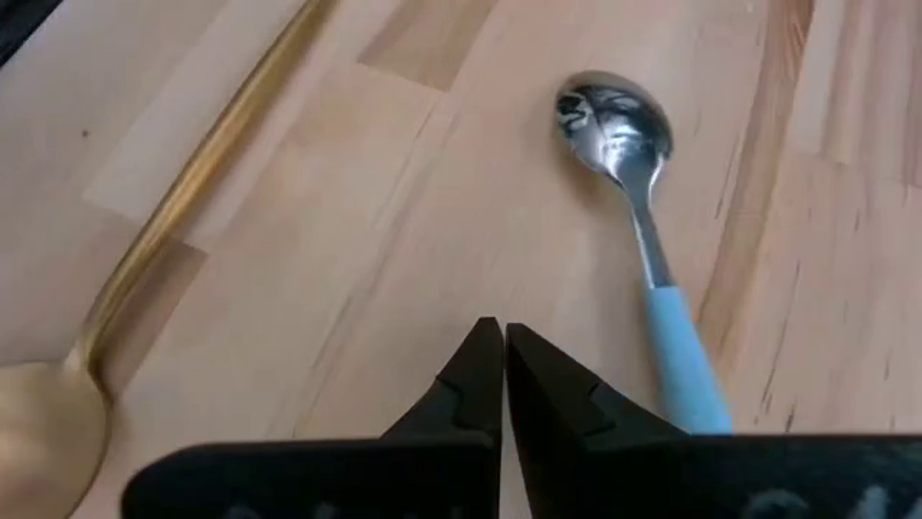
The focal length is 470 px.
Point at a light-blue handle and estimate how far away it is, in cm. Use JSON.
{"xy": [689, 387], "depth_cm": 9.7}
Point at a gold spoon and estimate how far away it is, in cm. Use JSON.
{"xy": [52, 397], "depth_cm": 10.0}
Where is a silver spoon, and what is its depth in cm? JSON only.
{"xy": [612, 121], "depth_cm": 11.5}
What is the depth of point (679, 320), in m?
0.102
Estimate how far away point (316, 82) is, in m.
0.132
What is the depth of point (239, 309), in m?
0.111
